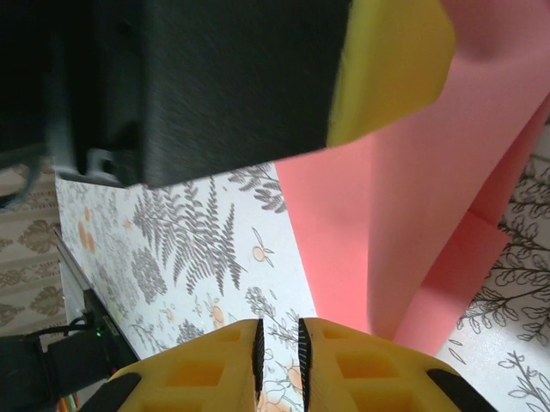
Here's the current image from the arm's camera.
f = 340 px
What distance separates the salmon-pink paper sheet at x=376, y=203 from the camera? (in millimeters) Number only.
115
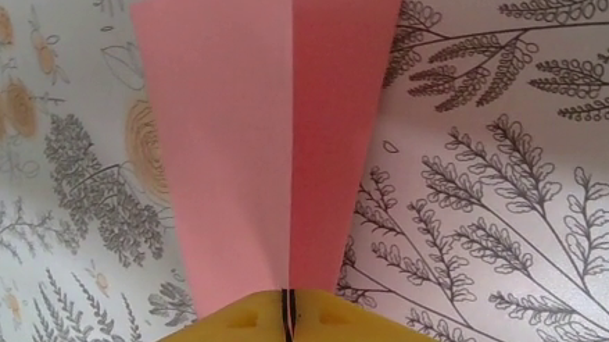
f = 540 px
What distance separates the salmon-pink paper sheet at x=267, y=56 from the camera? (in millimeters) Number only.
134
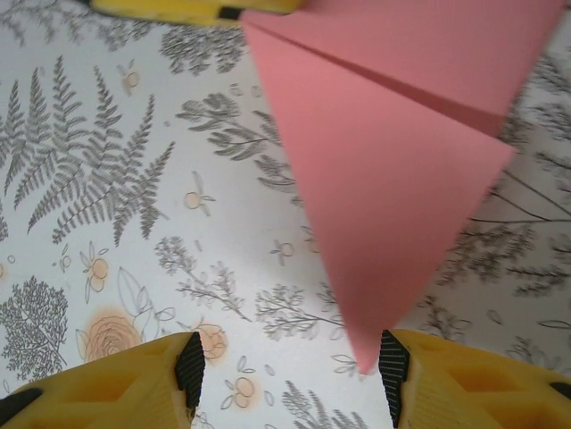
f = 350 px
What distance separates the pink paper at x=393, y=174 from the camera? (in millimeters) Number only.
128
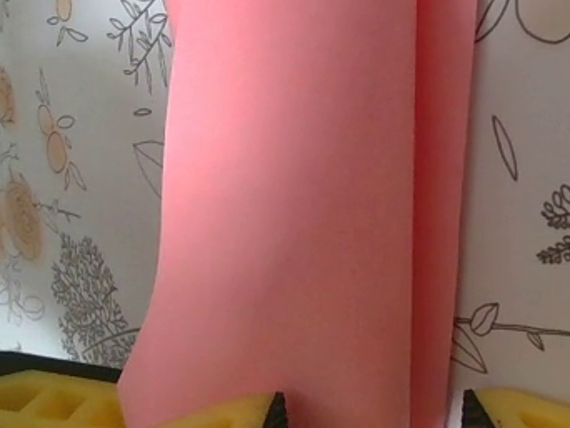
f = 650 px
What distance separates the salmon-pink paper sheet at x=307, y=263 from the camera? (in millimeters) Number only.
96
